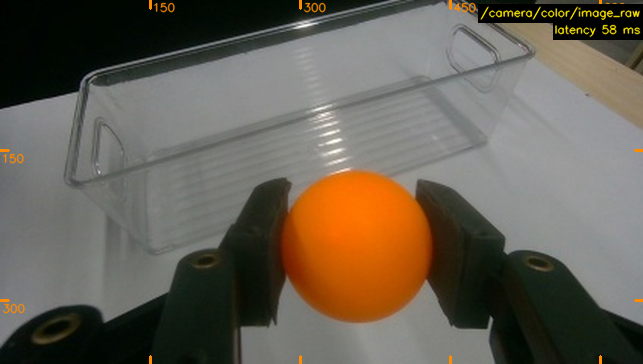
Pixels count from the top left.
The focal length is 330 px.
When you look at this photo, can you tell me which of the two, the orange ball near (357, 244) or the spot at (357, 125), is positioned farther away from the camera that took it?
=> the spot at (357, 125)
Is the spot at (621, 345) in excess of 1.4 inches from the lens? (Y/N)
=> Y
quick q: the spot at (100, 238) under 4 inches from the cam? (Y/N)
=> N
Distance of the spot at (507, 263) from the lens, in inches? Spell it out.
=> three inches
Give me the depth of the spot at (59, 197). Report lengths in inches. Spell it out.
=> nine inches
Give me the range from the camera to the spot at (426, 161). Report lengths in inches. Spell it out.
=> nine inches
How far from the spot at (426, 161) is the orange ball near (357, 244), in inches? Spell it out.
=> seven inches
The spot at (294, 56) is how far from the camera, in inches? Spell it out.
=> ten inches
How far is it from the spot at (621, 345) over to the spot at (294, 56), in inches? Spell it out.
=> nine inches
